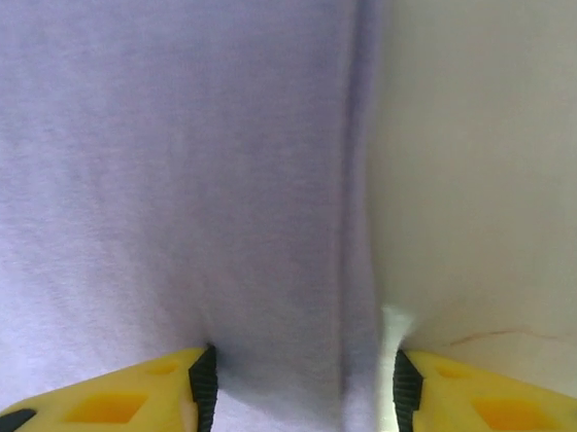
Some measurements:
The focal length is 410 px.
Prompt: From the camera's point of view, is the spot at [169, 389] or the spot at [313, 423] farther away?
A. the spot at [313, 423] B. the spot at [169, 389]
Response: A.

Prompt: Please give distance of the spot at [85, 312] from the spot at [313, 423].
A. 35 mm B. 9 mm C. 18 mm D. 71 mm
Response: D.

Prompt: Estimate the distance from the camera to the spot at [268, 405].
A. 436 mm B. 215 mm C. 106 mm D. 883 mm
Response: C.

Prompt: At what distance from the camera does the spot at [85, 312] appear?
A. 21 mm B. 116 mm C. 37 mm D. 65 mm
Response: B.

Prompt: Taking 100 mm as the threshold, is the spot at [190, 384] beyond it from the camera?
A. No B. Yes
Response: A.

Prompt: What's the distance between the spot at [268, 405] and the spot at [323, 98]?
A. 292 mm B. 80 mm C. 153 mm D. 42 mm
Response: B.

Prompt: need distance the spot at [169, 389] to the spot at [447, 179]
A. 102 mm B. 38 mm C. 62 mm
Response: C.

